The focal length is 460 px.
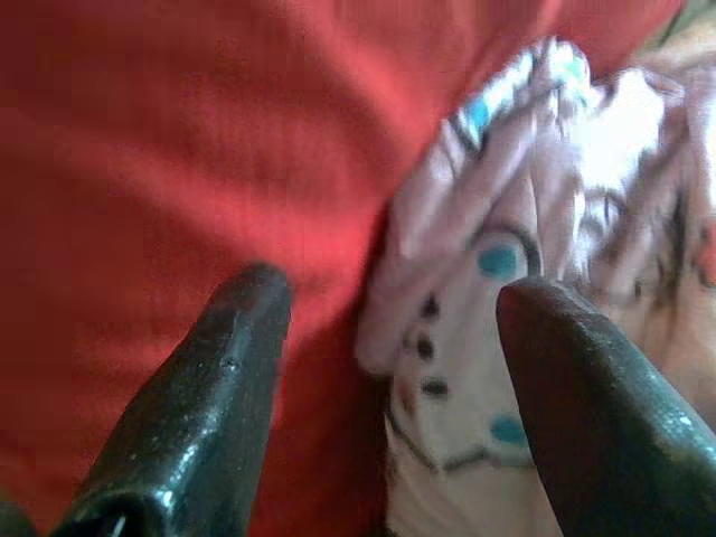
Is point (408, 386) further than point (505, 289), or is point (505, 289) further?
point (408, 386)

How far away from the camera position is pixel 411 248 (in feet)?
1.113

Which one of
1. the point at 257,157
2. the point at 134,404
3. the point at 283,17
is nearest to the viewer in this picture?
the point at 134,404

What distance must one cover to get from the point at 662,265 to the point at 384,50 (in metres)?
0.259

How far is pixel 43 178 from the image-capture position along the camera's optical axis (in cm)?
10.9

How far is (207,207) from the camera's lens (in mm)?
143

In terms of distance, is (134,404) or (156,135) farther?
(156,135)

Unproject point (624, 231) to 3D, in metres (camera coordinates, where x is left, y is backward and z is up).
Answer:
(-0.200, -0.336, 0.028)

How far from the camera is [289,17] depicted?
0.115 meters

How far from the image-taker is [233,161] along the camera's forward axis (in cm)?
13.8

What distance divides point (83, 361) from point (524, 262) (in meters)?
0.273

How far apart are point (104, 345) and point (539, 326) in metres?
0.151

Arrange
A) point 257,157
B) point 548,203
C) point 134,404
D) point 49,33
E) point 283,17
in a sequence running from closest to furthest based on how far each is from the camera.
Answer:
point 134,404 < point 49,33 < point 283,17 < point 257,157 < point 548,203

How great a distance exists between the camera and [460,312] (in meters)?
0.338

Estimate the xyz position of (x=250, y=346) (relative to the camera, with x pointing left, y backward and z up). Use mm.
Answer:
(17, -71, -12)

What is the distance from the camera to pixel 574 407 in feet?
0.229

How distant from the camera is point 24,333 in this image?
5.72 inches

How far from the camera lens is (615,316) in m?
0.303

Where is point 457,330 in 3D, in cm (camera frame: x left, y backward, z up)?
(-7.4, -34.1, -4.7)

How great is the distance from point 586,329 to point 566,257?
0.901ft

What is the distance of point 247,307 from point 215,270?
0.315 ft

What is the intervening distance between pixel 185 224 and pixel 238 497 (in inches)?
3.81
